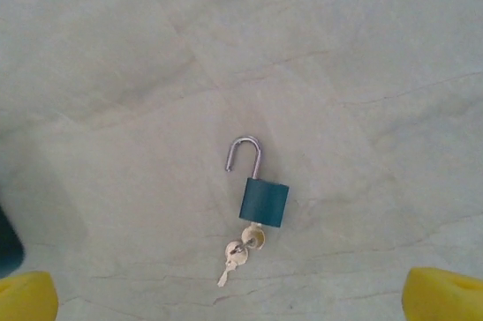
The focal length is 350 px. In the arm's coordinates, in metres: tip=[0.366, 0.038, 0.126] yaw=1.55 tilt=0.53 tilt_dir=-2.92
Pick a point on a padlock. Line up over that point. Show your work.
Padlock: at (263, 205)
Where the gripper would land: (254, 226)
Offset right in the image: about 0.007 m
Offset up in the image: about 0.013 m
Image right, in the arm's axes = (cos(yaw), sin(yaw)) = (cos(1.55), sin(1.55)) = (0.021, 1.000)
Image up, in the arm's axes = (-sin(yaw), cos(yaw)) = (-1.000, 0.021)
Move = offset right * image right + offset up * image up = 0.007 * (0.021, 1.000) + 0.013 * (-1.000, 0.021) = (-0.013, 0.007) m
Target = tip + move = (0.366, 0.038) + (-0.013, 0.007) = (0.353, 0.045) m
Distance to move = sqrt((-0.013)^2 + 0.007^2) = 0.015 m
Lined up before moving (within 0.02 m)? 0.015 < 0.02, so yes
